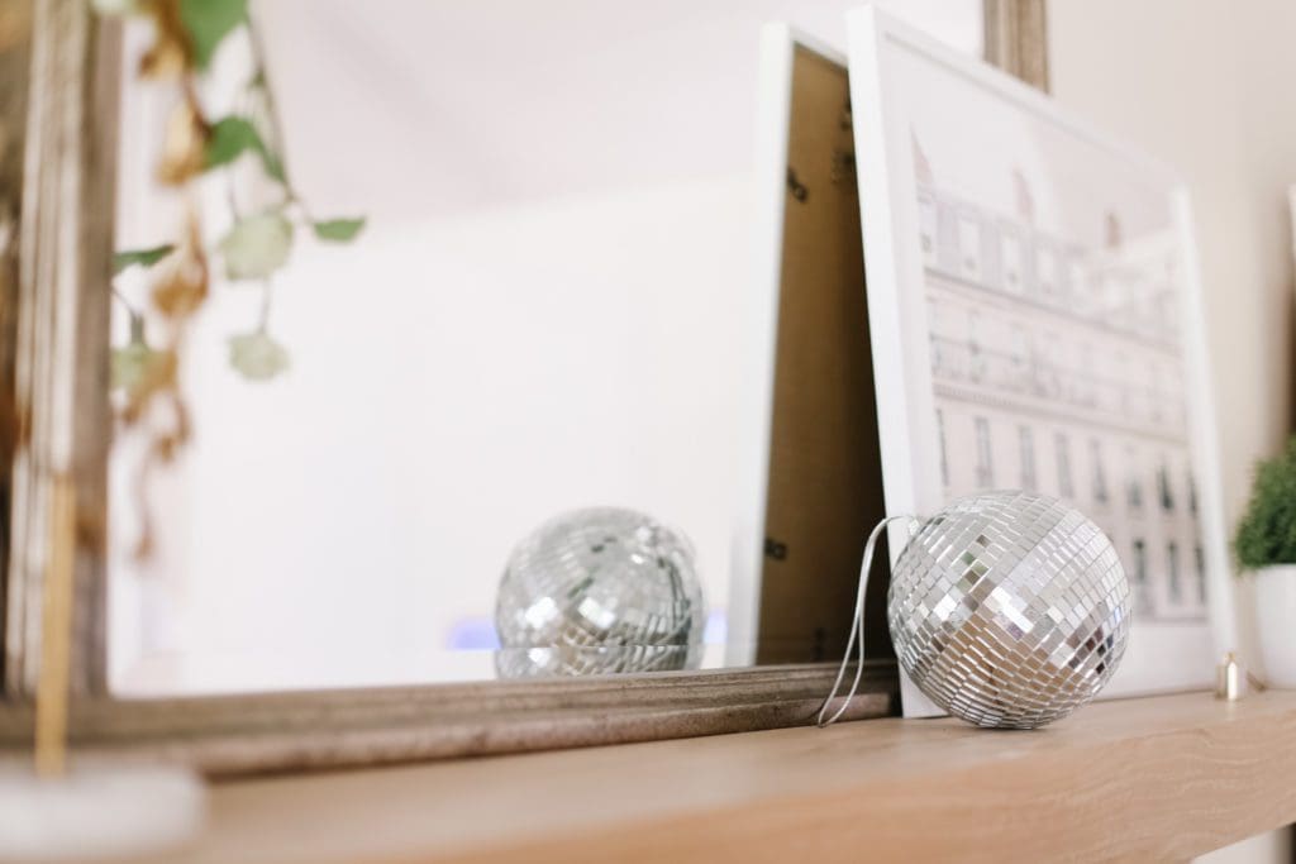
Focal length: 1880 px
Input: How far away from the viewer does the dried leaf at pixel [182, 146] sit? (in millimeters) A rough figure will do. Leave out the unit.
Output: 924
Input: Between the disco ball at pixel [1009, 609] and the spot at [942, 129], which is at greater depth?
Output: spot at [942, 129]
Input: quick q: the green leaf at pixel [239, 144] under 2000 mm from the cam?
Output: Yep.
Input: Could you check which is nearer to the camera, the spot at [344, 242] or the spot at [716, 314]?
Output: spot at [344, 242]
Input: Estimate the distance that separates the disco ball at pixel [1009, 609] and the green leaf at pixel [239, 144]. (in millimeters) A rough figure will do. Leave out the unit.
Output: 491
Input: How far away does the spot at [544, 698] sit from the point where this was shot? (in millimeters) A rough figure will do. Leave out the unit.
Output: 970
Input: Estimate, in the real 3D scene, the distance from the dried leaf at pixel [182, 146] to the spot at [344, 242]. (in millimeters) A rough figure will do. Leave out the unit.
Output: 131
